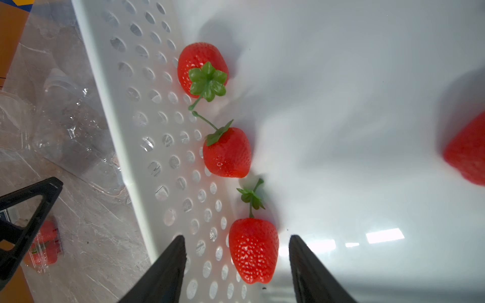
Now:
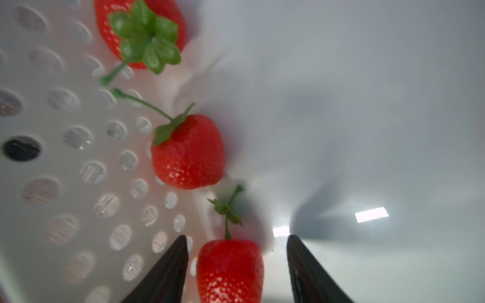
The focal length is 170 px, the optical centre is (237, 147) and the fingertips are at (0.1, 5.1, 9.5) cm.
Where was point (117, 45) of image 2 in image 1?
[189, 86]
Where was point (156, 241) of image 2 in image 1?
[206, 214]
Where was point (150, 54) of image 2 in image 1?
[207, 90]
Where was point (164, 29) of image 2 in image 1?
[218, 76]
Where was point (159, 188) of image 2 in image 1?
[206, 176]
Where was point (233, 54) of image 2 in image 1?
[259, 86]
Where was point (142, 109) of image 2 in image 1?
[196, 124]
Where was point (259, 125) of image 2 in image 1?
[276, 134]
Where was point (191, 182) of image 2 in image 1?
[229, 172]
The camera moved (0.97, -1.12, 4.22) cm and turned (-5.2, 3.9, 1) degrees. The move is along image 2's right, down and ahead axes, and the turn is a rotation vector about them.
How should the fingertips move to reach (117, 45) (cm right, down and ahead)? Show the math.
Same point in image 1: (189, 86)
Lens distortion: small
With the camera's turn undone = (189, 86) rotated by (5.2, -3.9, -1) degrees = (173, 67)
Shift in x = 173 - 117 = 56 px
Pixels from centre = 173 - 237 = -64 px
Depth = (focal length * move right - pixels from centre * move ahead) / shift = (170 * 0.97 - (-64) * 4.22) / 56 = (164.9 - (-270.08)) / 56 = 434.98 / 56 = 7.8 cm
Right of the camera ≈ -5.5 cm
Down from the camera ≈ -4.4 cm
Offset = (right, down, depth) - fingertips = (-5.5, -4.4, 7.8) - (0.1, 5.1, 9.5) = (-5.6, -9.5, -1.7) cm
If I closed now, would that point be between the fingertips? no
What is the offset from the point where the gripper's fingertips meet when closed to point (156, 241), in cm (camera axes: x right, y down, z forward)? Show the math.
Same point in image 1: (206, 214)
Lens distortion: small
With the camera's turn undone = (206, 214) rotated by (5.2, -3.9, -1) degrees = (196, 198)
Shift in y = 198 - 241 = -43 px
Pixels from centre = 198 - 147 = 51 px
Depth = (focal length * move down - pixels from centre * move ahead) / shift = (170 * (-1.12) - 51 * 4.22) / (-43) = (-190.4 - 215.22) / (-43) = -405.62 / (-43) = 9.4 cm
Right of the camera ≈ -4.5 cm
Down from the camera ≈ 4.8 cm
Offset = (right, down, depth) - fingertips = (-4.5, 4.8, 9.4) - (0.1, 5.1, 9.5) = (-4.6, -0.3, -0.1) cm
If I closed now, would that point be between the fingertips? maybe
